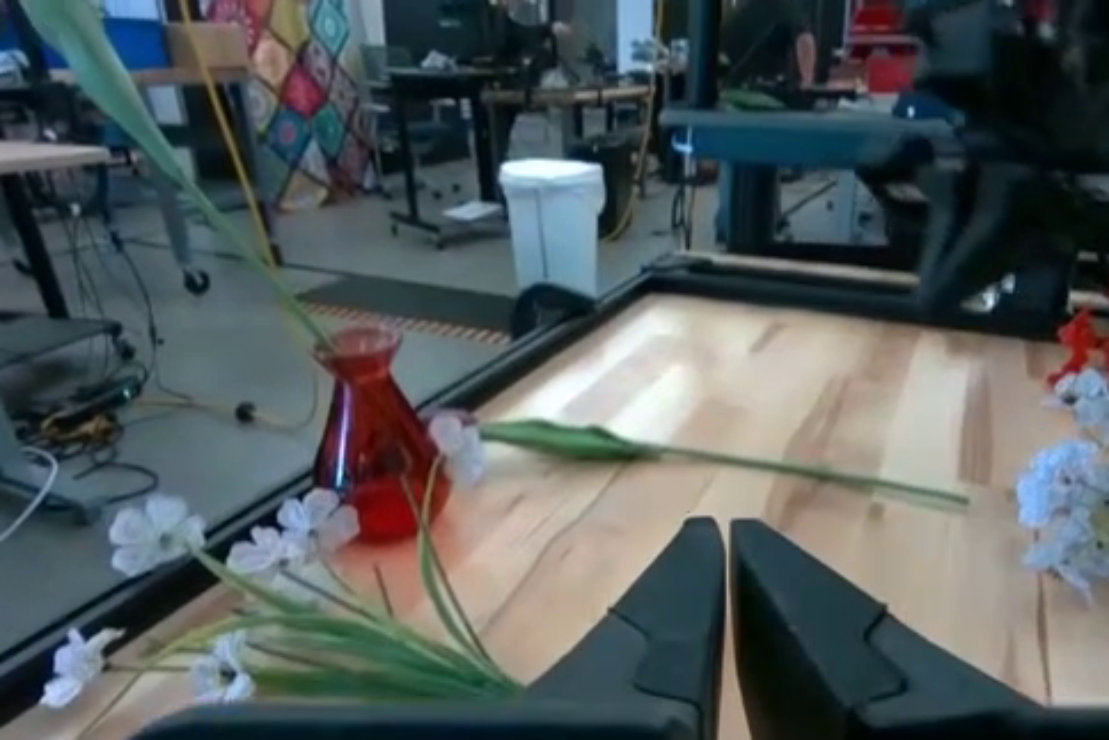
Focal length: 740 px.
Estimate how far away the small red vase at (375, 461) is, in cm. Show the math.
Real size ≈ 10.5 cm
Edge pixels: (333, 336), (401, 538)
Size in pixels = √((401 − 333)² + (538 − 336)²) = 213 px
Distance = focal length × real size ÷ size in pixels = 740 × 10.5 ÷ 213 = 36.5 cm
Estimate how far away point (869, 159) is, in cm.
42.6
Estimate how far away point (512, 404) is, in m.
0.528
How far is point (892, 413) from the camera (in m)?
0.521
